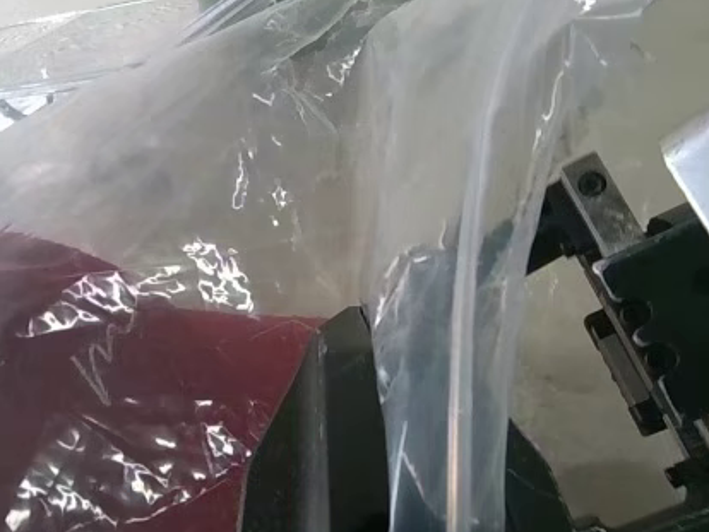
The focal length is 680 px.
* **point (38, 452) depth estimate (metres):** 0.096
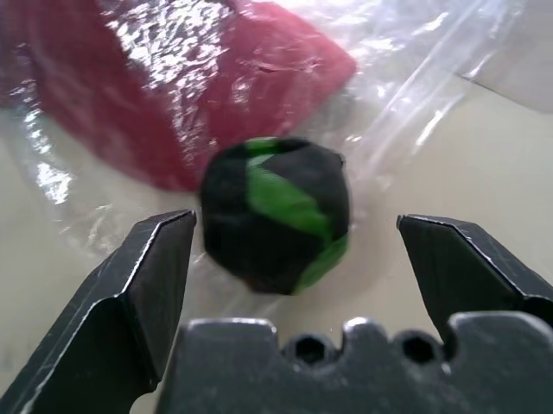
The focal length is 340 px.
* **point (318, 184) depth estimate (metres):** 0.099
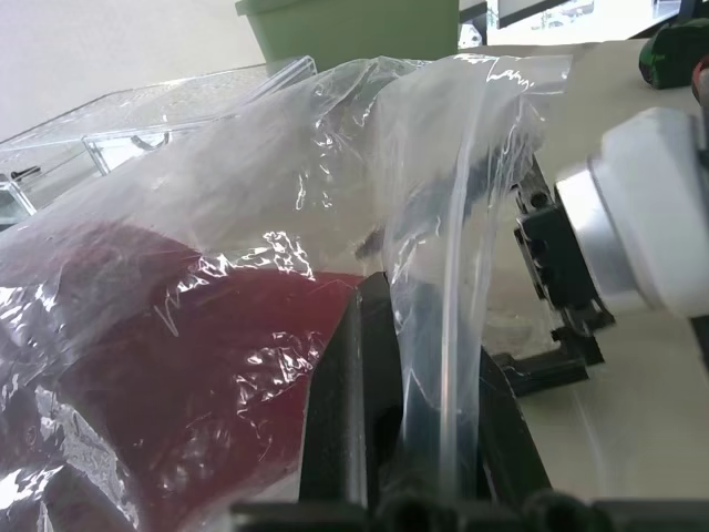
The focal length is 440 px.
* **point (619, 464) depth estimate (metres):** 0.152
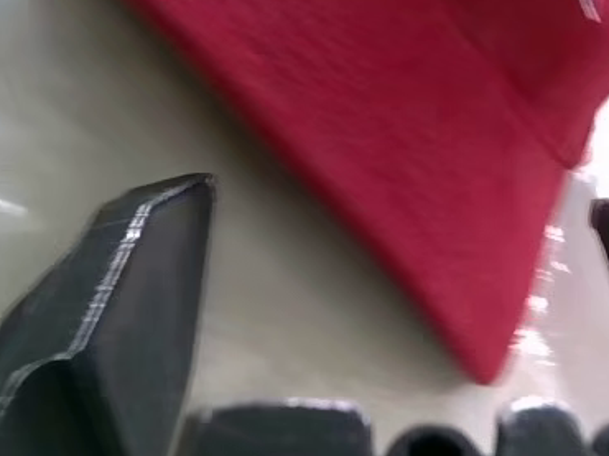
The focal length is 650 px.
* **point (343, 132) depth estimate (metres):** 0.117
